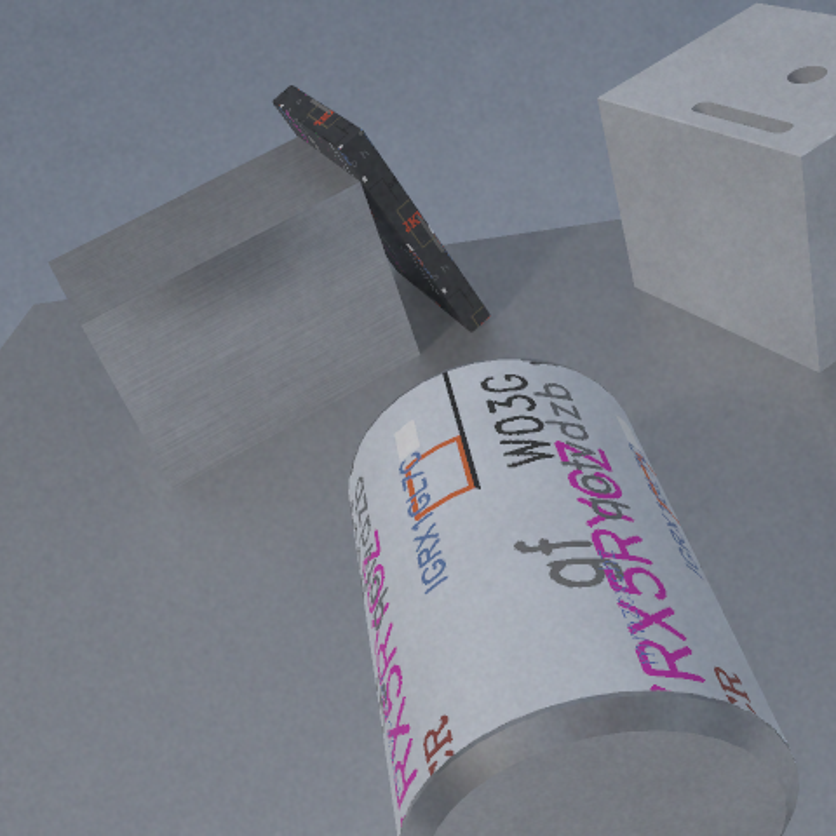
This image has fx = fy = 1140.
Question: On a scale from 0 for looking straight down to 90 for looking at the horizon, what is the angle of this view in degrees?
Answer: Around 53°

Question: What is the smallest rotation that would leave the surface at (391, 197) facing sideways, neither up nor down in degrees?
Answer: Around 0°

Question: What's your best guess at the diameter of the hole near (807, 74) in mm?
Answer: Around 11 millimeters

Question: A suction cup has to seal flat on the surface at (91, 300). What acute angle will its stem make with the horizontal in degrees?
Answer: Around 90°

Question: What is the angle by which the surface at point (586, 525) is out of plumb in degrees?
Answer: Around 67°

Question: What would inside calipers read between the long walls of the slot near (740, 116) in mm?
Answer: Around 6 millimeters

